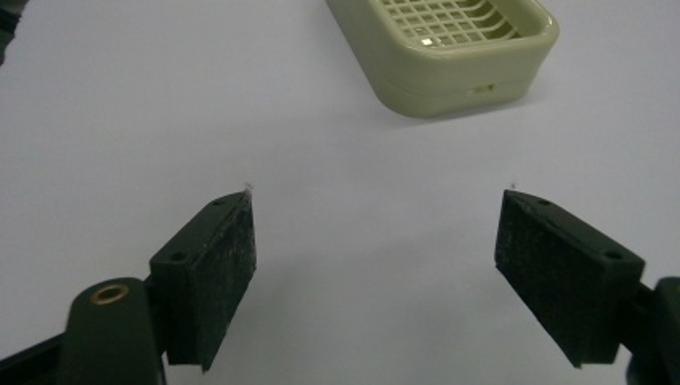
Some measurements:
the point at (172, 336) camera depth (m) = 0.067
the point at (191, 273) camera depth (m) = 0.063
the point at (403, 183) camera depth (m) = 0.143
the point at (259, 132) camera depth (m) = 0.152
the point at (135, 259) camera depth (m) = 0.118
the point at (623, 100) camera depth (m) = 0.183
